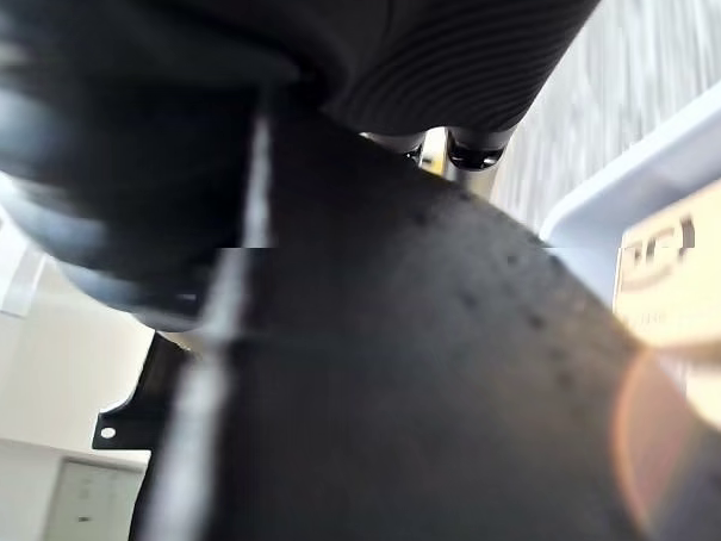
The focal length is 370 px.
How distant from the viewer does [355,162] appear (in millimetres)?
73

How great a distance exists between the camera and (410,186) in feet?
0.265

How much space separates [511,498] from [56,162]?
89mm

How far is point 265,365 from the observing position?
82 mm

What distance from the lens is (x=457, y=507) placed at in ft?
0.198

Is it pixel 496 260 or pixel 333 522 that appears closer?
pixel 333 522

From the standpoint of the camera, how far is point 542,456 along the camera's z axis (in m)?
0.073

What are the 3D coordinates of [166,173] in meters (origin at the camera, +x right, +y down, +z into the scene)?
(-0.029, -0.015, 0.057)

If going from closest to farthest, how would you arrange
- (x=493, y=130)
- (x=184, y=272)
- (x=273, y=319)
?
(x=273, y=319) → (x=184, y=272) → (x=493, y=130)

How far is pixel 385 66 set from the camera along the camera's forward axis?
72 millimetres

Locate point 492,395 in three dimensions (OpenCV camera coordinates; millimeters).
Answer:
(26, 25, 75)

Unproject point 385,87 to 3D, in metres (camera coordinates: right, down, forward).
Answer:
(0.005, -0.036, 0.077)

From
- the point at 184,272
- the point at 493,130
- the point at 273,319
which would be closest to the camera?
the point at 273,319

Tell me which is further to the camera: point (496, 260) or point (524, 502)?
point (496, 260)

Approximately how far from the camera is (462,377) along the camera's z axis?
0.072 metres

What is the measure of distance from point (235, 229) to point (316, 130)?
0.079ft

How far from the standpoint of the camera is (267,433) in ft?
0.251

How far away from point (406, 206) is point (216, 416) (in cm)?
5.9

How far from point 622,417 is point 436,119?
0.092 meters

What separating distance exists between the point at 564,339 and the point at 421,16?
0.305ft

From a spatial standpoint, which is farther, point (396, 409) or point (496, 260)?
point (496, 260)

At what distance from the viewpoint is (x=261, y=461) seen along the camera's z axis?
2.84 inches

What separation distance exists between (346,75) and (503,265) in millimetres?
73
